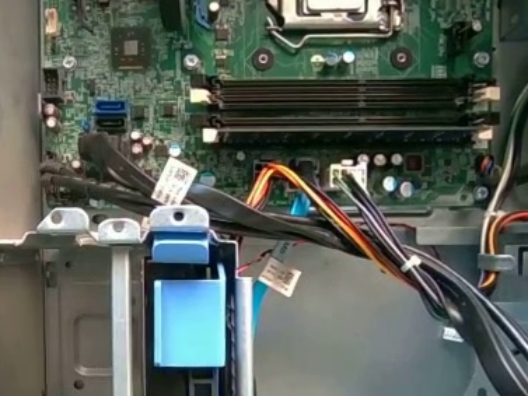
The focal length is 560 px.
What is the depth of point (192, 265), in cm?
16.4
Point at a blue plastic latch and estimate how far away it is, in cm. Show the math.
Location: (191, 307)
Edge pixels: (189, 280), (189, 367)
Apparent span = 367 - 280 = 87 px
Real span ≈ 2.6 cm
Depth = focal length * real span / apparent span = 560 * 2.6 / 87 = 16.7 cm
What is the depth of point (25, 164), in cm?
27.3
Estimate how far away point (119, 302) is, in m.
0.167
